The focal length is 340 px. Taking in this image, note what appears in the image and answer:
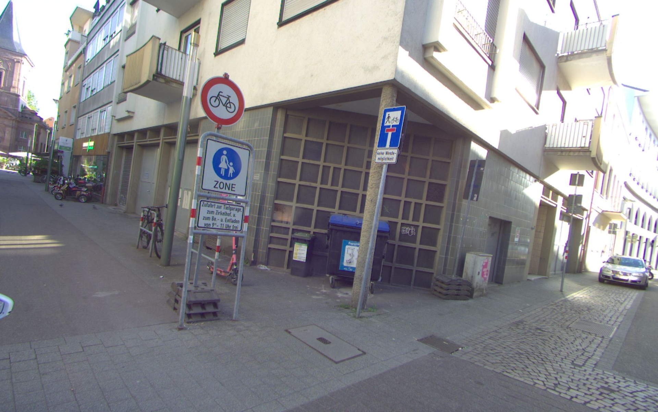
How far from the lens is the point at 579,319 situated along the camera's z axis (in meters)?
7.52

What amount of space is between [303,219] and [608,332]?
6.54 metres

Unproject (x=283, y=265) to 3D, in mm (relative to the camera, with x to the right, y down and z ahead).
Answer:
(-1105, 1131, 7953)

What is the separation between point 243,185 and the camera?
165 inches

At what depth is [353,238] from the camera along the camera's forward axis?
6781 mm

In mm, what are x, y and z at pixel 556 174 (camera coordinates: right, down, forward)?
(8783, -1500, 13155)

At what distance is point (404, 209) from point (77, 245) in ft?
24.3

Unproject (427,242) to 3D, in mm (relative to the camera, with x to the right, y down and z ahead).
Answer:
(2289, 610, 7945)

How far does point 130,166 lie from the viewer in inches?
613

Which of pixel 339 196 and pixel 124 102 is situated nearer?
pixel 339 196

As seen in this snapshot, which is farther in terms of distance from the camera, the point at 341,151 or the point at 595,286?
the point at 595,286

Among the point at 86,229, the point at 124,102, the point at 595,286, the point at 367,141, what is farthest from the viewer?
the point at 124,102

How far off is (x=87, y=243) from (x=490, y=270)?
964 cm

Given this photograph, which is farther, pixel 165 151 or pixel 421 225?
pixel 165 151

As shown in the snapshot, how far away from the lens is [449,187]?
7886mm

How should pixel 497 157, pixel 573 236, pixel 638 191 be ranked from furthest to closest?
1. pixel 638 191
2. pixel 573 236
3. pixel 497 157

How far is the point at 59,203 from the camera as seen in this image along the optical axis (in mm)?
16611

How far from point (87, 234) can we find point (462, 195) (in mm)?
9744

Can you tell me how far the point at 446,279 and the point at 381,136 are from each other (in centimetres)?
370

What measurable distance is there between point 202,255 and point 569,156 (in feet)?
38.5

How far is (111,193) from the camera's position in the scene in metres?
18.1

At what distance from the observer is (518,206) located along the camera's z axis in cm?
1065

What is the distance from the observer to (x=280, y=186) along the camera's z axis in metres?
7.94
